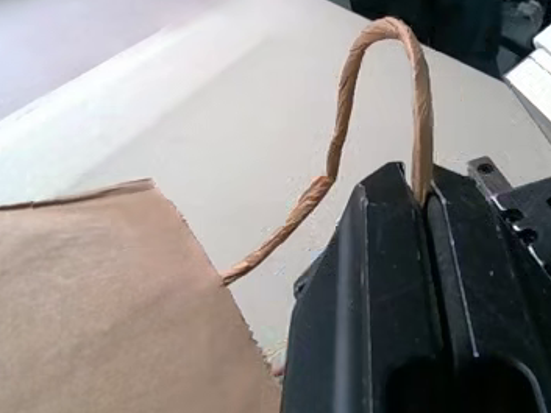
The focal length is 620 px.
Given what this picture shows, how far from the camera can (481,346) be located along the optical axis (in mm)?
60

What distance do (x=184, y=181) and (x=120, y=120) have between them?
5.7 centimetres

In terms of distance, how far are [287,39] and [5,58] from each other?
205mm

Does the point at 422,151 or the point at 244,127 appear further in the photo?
the point at 244,127

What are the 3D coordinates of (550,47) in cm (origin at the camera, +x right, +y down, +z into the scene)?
(6.9, -4.0, 14.5)

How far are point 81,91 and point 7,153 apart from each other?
0.068 metres

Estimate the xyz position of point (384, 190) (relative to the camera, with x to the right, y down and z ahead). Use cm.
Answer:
(1.5, -0.2, 8.1)

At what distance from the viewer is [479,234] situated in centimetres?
7.2

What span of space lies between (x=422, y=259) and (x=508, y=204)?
5.22 inches

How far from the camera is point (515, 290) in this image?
0.212ft

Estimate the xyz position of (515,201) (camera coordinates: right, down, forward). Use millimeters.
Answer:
(77, -1, 190)

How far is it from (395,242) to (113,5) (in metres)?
0.417

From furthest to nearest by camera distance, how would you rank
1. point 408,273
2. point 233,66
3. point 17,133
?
1. point 233,66
2. point 17,133
3. point 408,273

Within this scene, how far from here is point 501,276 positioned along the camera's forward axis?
0.066 meters

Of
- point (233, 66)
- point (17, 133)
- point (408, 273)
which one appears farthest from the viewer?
point (233, 66)

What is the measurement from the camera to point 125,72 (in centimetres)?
38.8

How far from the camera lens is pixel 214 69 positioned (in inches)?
16.55

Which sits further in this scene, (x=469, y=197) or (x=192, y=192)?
(x=192, y=192)

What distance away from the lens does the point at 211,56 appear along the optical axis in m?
0.431

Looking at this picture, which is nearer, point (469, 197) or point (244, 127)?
point (469, 197)

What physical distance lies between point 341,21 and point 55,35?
0.838ft

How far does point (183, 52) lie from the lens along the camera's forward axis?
42.5 cm

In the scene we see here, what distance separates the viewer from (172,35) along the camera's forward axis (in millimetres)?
435
